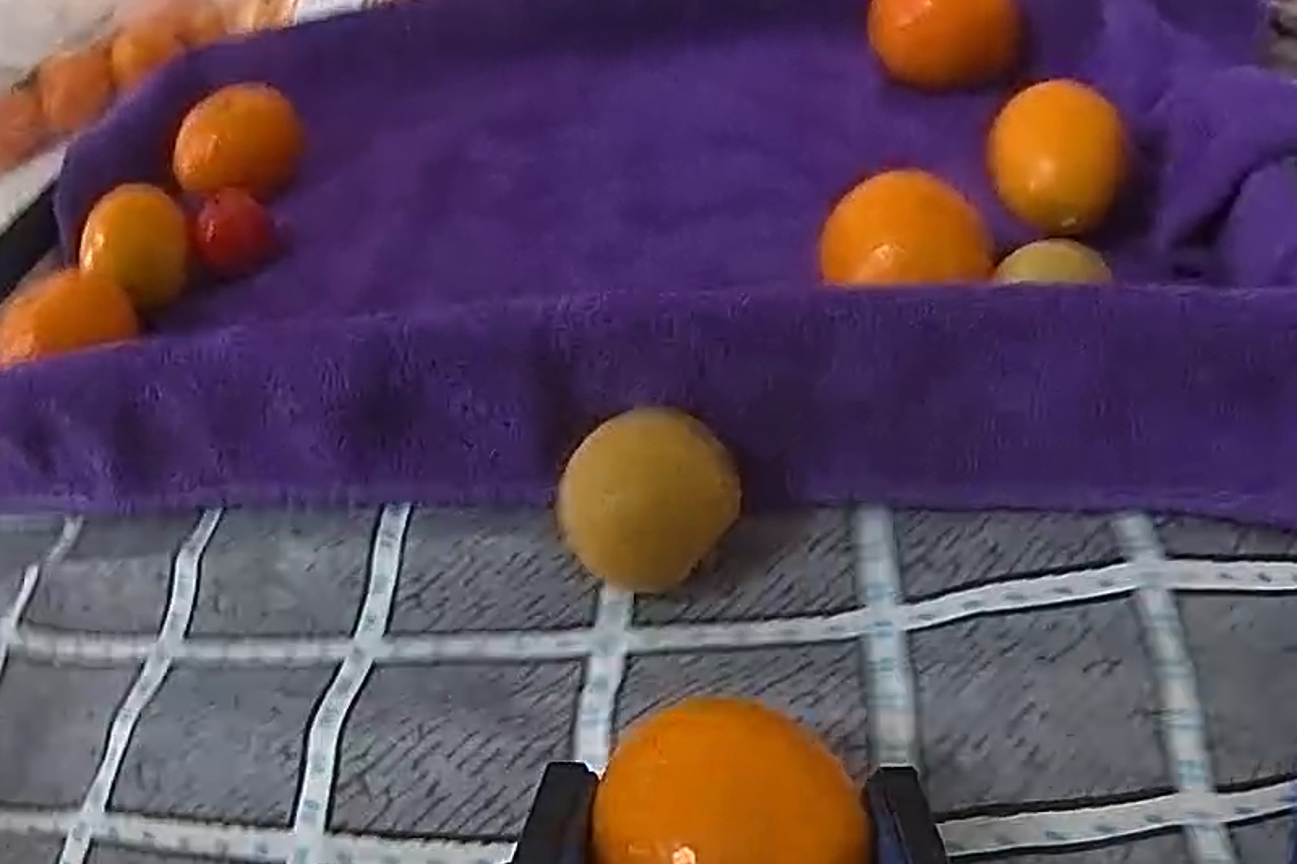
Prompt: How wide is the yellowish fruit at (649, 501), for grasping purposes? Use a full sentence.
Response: From the image, the width of the yellowish fruit at (649, 501) is estimated at 2.8 centimetres.

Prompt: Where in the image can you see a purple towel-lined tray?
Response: (552, 396)

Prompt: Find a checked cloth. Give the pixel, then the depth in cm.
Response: (227, 817), 13.5 centimetres

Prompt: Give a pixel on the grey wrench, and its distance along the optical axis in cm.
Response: This photo doesn't show any grey wrench.

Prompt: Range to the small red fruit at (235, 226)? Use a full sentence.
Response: The scene depth at the small red fruit at (235, 226) is 23.0 centimetres.

